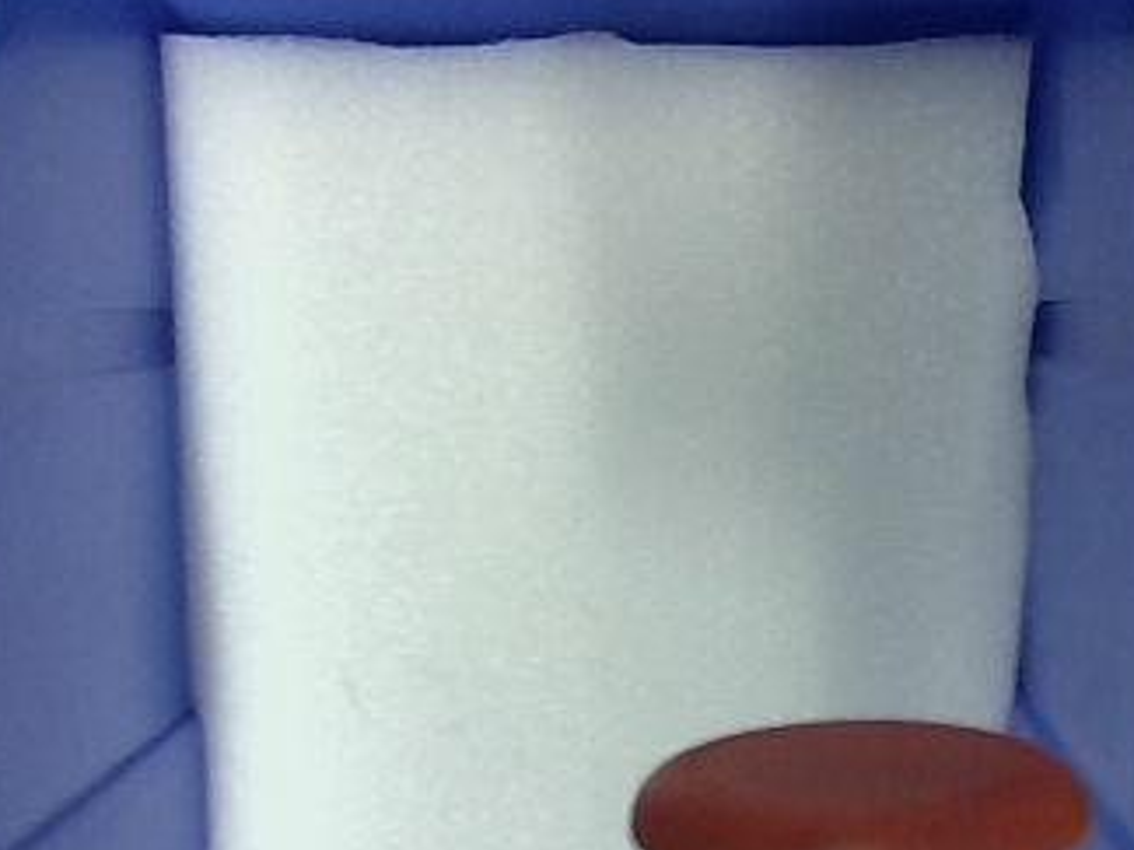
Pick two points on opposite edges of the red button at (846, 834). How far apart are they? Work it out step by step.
Actual size ~ 4.4 cm
Edge pixels: (635, 834), (1083, 834)
Size in the image = 1083 - 635 = 448 px
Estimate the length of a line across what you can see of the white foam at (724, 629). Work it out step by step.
Actual size ~ 15.8 cm
Edge pixels: (197, 645), (1016, 621)
Size in the image = sqrt((1016 - 197)**2 + (645 - 621)**2) = 819 px
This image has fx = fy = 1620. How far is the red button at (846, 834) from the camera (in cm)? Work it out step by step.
Distance = focal length * actual size / size in the image = 1620 * 4.4 / 448 = 15.9 cm
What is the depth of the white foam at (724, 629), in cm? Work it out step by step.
Distance = focal length * actual size / size in the image = 1620 * 15.8 / 819 = 31.3 cm
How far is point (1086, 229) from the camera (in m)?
0.275
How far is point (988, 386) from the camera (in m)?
0.308
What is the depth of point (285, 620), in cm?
31.1
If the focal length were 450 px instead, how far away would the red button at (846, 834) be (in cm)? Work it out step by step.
Distance = focal length * actual size / size in the image = 450 * 4.4 / 448 = 4.4 cm
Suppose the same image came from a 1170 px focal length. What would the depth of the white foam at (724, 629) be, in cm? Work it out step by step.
Distance = focal length * actual size / size in the image = 1170 * 15.8 / 819 = 22.6 cm
